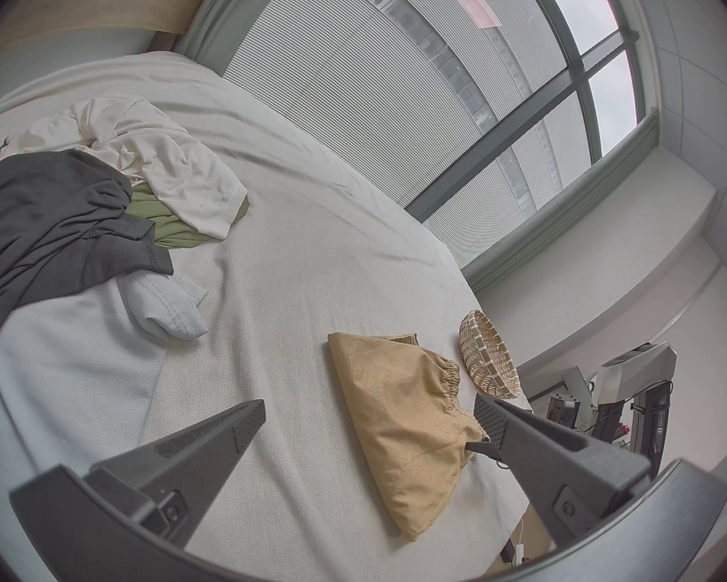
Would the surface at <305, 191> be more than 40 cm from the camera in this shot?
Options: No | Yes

Yes

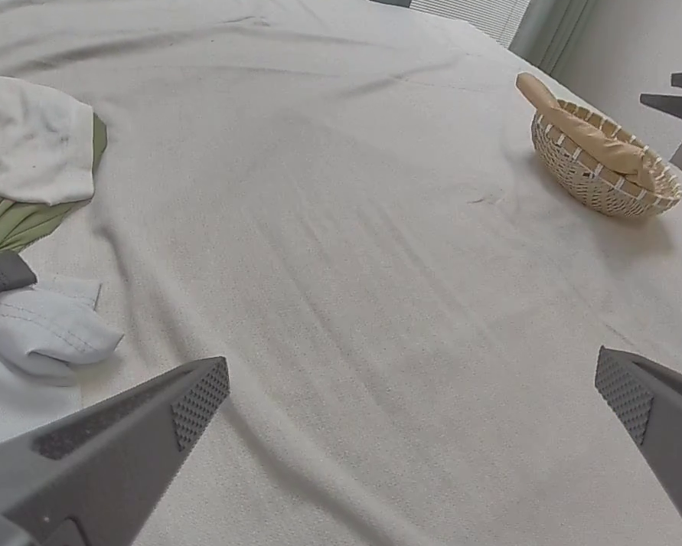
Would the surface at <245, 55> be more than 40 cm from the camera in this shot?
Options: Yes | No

Yes

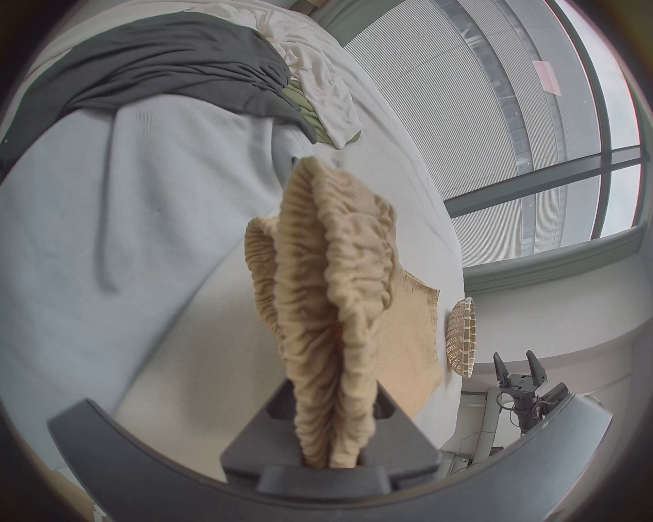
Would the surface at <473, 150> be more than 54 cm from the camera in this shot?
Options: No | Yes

Yes

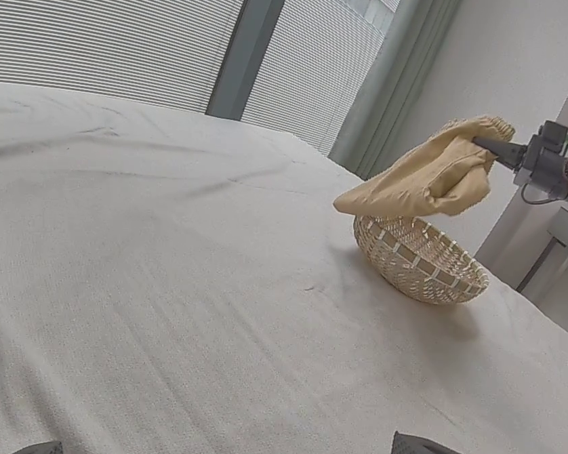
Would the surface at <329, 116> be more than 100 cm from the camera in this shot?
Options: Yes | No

Yes

